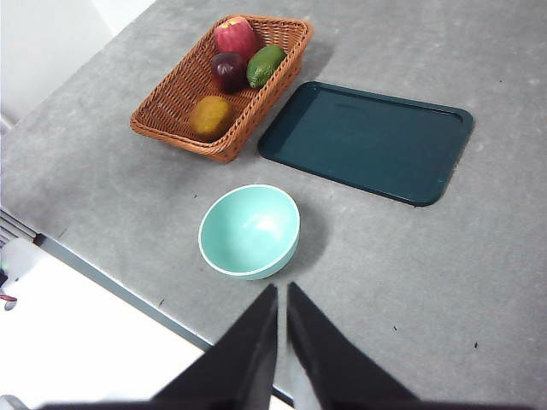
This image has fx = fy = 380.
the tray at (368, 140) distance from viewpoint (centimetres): 53.4
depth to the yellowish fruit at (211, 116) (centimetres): 56.4
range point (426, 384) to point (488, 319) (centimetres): 8.9
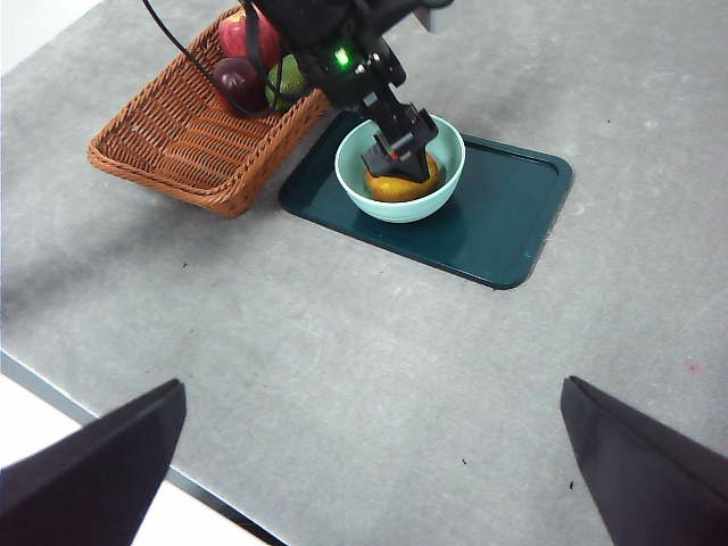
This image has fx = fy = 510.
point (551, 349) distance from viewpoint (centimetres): 41.5
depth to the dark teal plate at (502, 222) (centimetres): 48.5
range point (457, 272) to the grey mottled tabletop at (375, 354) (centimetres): 10.5
